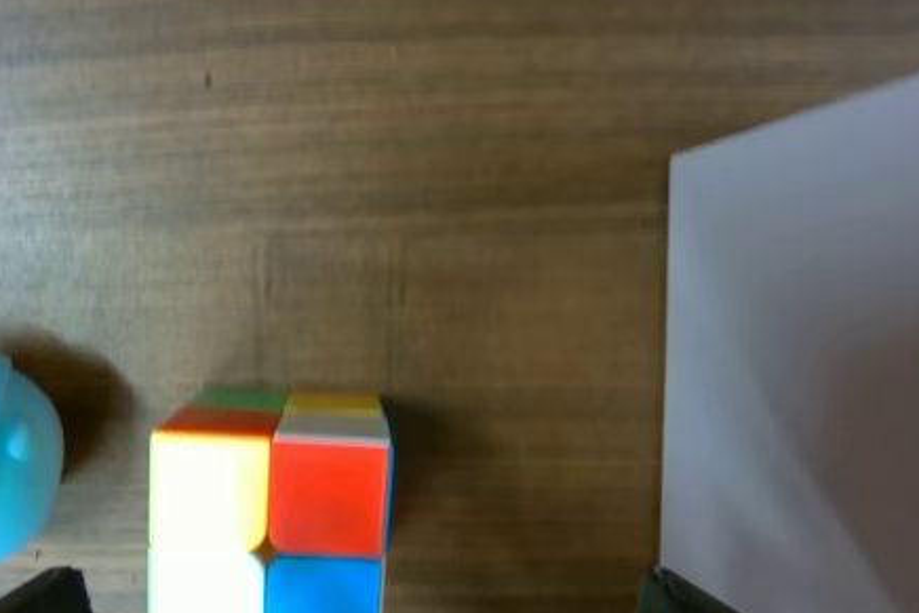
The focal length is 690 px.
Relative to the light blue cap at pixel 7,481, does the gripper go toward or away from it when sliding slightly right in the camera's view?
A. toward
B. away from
B
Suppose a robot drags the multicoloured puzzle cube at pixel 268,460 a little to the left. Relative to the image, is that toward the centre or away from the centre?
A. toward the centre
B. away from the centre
B
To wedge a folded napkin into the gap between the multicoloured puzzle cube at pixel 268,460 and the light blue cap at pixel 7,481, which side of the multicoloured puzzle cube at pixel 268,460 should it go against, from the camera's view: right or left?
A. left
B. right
A
